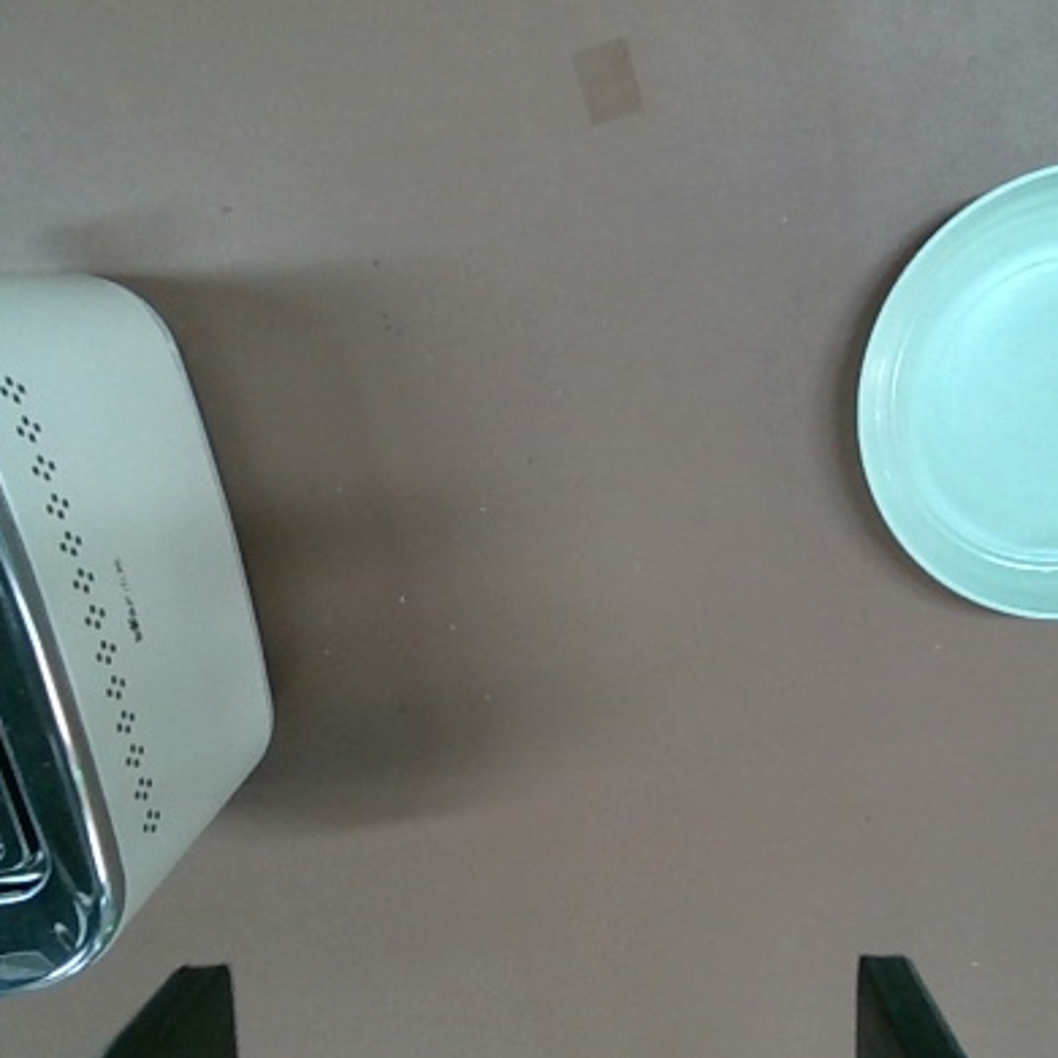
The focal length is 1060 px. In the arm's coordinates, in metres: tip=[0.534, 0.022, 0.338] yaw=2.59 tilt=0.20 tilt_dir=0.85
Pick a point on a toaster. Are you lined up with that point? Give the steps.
Toaster: at (96, 657)
Going straight down, the gripper lands at: (622, 511)
Error right in the picture ≈ -0.175 m
Error up in the picture ≈ -0.015 m
Picture right, in the arm's axes = (cos(yaw), sin(yaw)) = (cos(2.59), sin(2.59)) = (-0.852, 0.524)
Picture up, in the arm's axes = (-sin(yaw), cos(yaw)) = (-0.524, -0.852)
Move = error right · picture right + error up · picture up = -0.175 · (-0.852, 0.524) + (-0.015) · (-0.524, -0.852) = (0.157, -0.079) m
Target = tip + move = (0.534, 0.022) + (0.157, -0.079) = (0.691, -0.057) m
Length of the move = √(0.157² + (-0.079)²) = 0.176 m
Lined up (within 0.02 m)? 0.176 ≥ 0.02, so no
